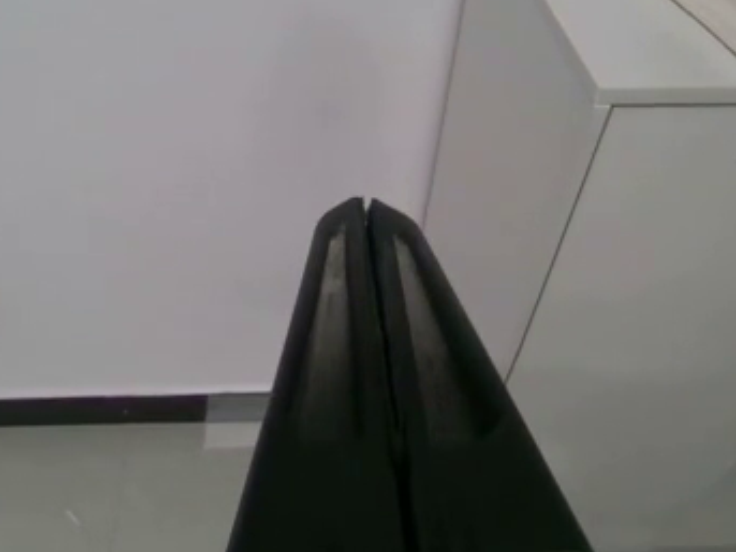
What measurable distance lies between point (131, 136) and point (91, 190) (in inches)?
3.41

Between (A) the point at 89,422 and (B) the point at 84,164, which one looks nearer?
(B) the point at 84,164

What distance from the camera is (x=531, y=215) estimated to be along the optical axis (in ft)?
1.556

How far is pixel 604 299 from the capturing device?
1.575 ft

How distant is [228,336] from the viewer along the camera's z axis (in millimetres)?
932

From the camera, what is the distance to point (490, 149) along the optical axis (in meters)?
0.550

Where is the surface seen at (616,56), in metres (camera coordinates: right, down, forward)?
(0.130, -0.116, 0.379)

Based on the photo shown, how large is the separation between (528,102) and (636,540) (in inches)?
24.18

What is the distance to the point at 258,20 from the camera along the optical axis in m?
0.606

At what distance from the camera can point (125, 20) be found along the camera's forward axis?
59.0 centimetres

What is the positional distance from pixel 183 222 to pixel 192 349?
23.8cm

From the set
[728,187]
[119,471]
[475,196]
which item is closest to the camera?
[728,187]

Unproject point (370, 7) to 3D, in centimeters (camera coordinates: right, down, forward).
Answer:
(0.1, -23.4, 60.8)

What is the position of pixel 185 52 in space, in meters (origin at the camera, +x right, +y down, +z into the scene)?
(-0.166, -0.202, 0.619)

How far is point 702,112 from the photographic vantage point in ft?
1.219

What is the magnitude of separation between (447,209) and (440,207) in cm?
3.0

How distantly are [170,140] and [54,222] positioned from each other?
176 millimetres

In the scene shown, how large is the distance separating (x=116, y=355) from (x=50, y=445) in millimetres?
206

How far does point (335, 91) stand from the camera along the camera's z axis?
26.25 inches

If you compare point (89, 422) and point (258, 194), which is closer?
point (258, 194)

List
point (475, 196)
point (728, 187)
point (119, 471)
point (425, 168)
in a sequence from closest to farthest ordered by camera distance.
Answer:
point (728, 187) → point (475, 196) → point (425, 168) → point (119, 471)

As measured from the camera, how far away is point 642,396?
0.587 meters

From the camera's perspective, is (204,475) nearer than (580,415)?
No
